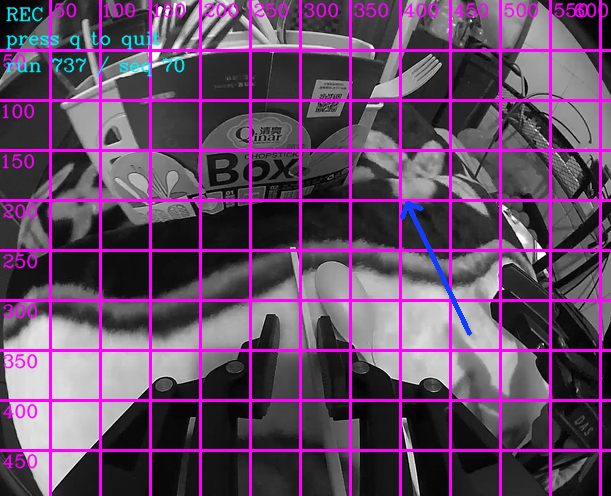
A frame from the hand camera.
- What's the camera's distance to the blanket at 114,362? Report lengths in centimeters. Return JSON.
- {"estimate_cm": 9.6}
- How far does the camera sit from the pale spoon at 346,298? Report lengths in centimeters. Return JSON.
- {"estimate_cm": 12.3}
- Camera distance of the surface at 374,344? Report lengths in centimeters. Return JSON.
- {"estimate_cm": 12.5}
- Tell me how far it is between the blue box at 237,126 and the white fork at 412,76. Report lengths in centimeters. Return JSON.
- {"estimate_cm": 11.7}
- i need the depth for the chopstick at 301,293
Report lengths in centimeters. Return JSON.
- {"estimate_cm": 13.2}
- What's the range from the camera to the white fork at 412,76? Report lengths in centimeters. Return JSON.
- {"estimate_cm": 10.5}
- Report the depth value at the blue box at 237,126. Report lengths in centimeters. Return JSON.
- {"estimate_cm": 9.5}
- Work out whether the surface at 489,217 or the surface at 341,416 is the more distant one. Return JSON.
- {"estimate": "surface at 489,217"}
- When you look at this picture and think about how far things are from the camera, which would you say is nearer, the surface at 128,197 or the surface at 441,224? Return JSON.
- {"estimate": "surface at 128,197"}
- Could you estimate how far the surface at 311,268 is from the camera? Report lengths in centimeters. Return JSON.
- {"estimate_cm": 14.2}
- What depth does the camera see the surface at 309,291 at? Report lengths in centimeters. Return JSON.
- {"estimate_cm": 13.4}
